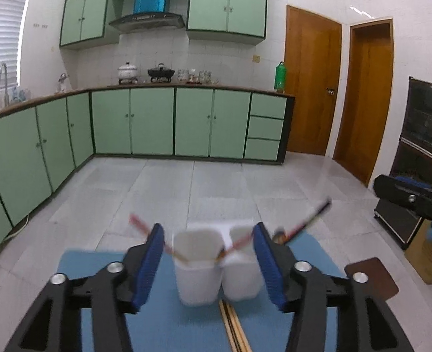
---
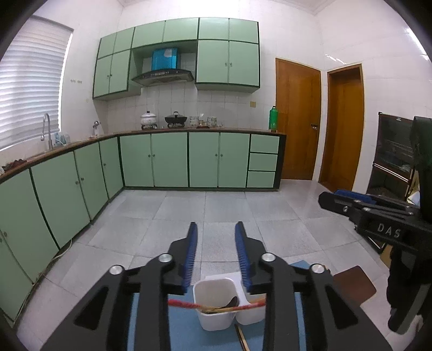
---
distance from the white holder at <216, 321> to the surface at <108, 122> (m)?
2.93 m

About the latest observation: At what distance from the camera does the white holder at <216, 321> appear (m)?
0.21 m

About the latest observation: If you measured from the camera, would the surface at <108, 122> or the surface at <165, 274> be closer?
the surface at <165, 274>

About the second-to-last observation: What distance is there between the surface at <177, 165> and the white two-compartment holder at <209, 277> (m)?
1.80 m

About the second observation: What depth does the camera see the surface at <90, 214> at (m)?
1.24 m

